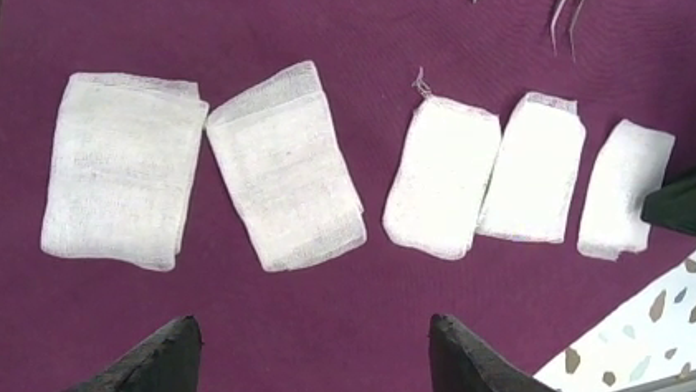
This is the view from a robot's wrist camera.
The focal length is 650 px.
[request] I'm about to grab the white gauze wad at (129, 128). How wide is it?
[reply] It measures about 0.048 m.
